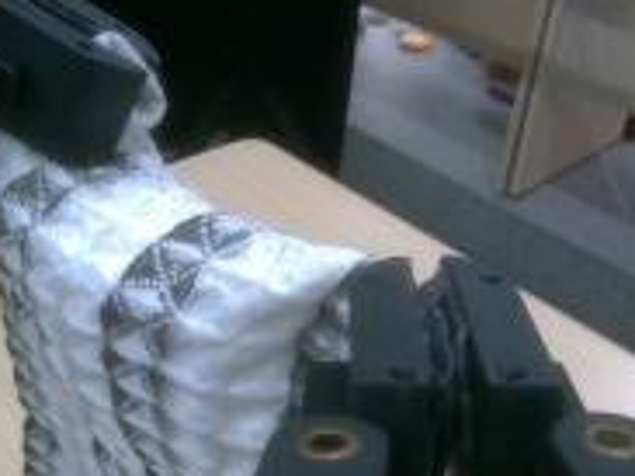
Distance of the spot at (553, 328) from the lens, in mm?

549 millimetres

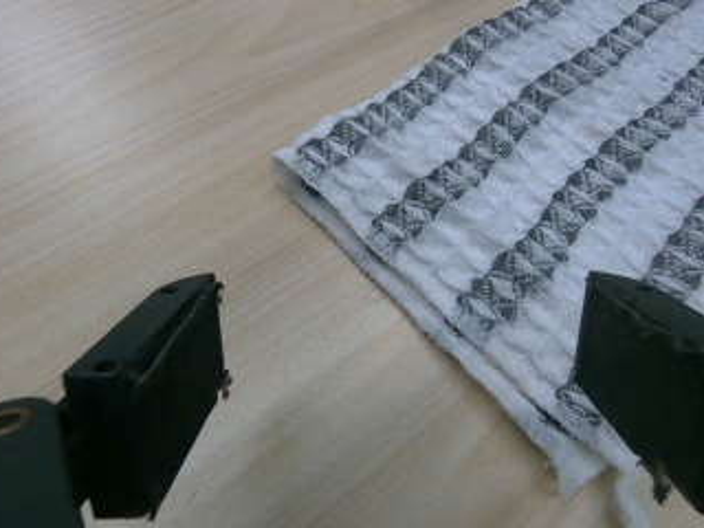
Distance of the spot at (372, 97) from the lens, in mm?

184 millimetres

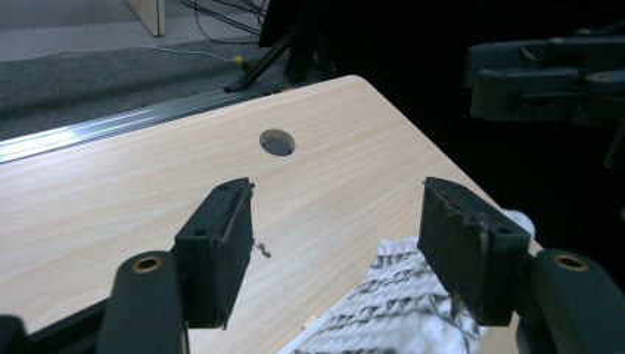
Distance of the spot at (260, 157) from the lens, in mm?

404 millimetres

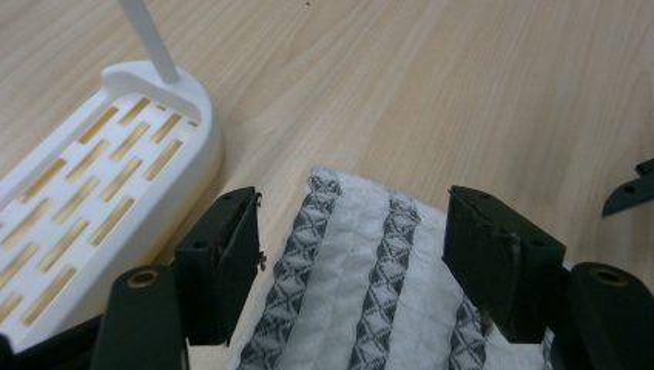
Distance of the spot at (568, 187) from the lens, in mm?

165 millimetres

